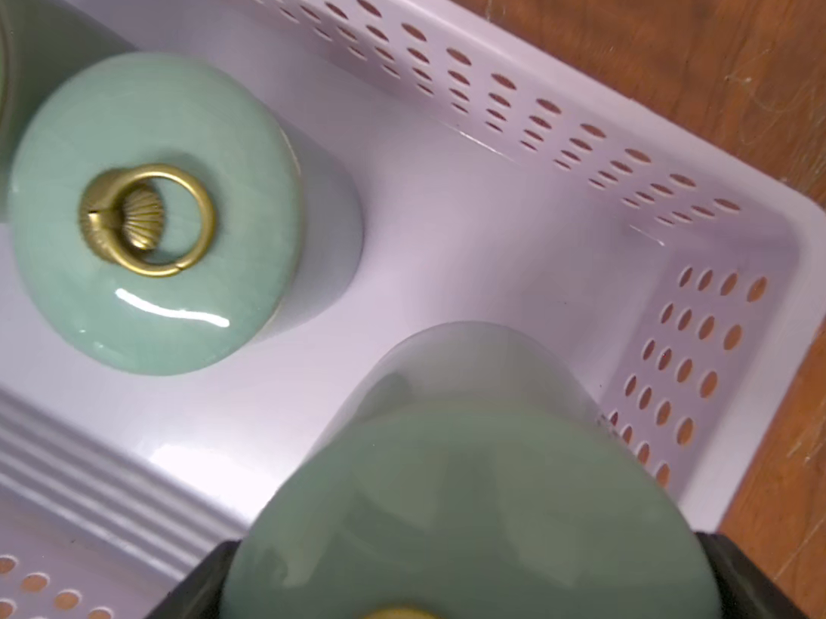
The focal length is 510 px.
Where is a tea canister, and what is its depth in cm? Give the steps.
Pixel: (187, 218)
Edges: (75, 346), (265, 107)
Apparent span = sqrt((265 - 75)^2 + (346 - 107)^2) = 305 px
Actual span ≈ 7.7 cm
Depth = focal length * actual span / apparent span = 510 * 7.7 / 305 = 12.9 cm
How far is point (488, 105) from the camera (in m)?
0.171
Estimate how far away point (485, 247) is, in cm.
21.4
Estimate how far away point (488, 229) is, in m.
0.213
